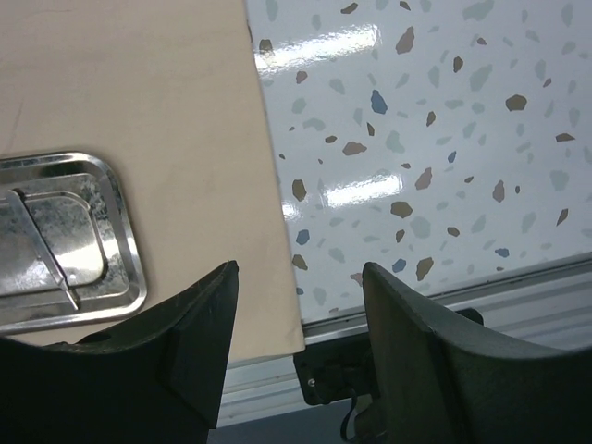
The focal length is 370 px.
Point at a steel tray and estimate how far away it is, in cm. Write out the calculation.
Location: (130, 244)
Edges: (56, 154), (75, 325)
Size in the image = √((75 - 56)² + (325 - 154)²) = 172 px
Physical size ≈ 16.6 cm
Depth = focal length · physical size / size in the image = 370 · 16.6 / 172 = 35.7 cm
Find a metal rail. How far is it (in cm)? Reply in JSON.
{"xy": [518, 288], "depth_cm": 37.6}
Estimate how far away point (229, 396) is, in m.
0.40
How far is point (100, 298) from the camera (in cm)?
35.2
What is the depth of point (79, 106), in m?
0.30
